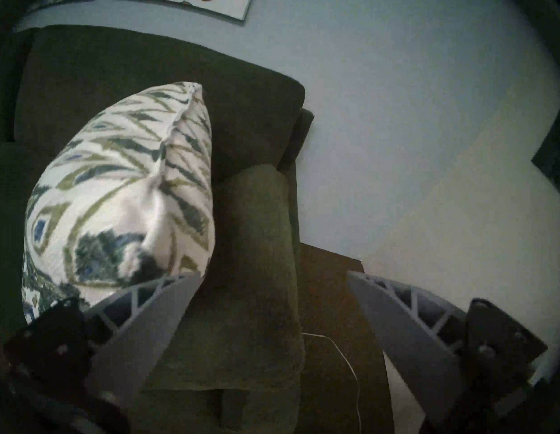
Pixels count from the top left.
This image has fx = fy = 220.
distance from camera to the spot at pixel column 428, row 30? Reply in plain English.
The camera is separated from the spot at pixel column 428, row 30 by 0.659 m.
How far is the spot at pixel column 402, row 220 away from the spot at pixel column 200, row 408? Reply in plain English.
Measured in 3D, the distance from the spot at pixel column 402, row 220 to the spot at pixel column 200, row 408 is 1.371 m.
Depth reading at the spot at pixel column 402, row 220? Reply in plain English.
The spot at pixel column 402, row 220 is at a depth of 1.314 m.
What's the depth to the spot at pixel column 472, row 139? Reply in plain English.
The range from the camera to the spot at pixel column 472, row 139 is 0.934 m.
Depth reading at the spot at pixel column 245, row 62? Reply in plain English.
In camera coordinates, the spot at pixel column 245, row 62 has a depth of 0.568 m.
ok so the spot at pixel column 161, row 53 and the spot at pixel column 200, row 408, which one is further away from the camera in this shot
Reply in plain English.
Ranking the spot at pixel column 161, row 53 and the spot at pixel column 200, row 408 by depth, the farther comes out as the spot at pixel column 161, row 53.
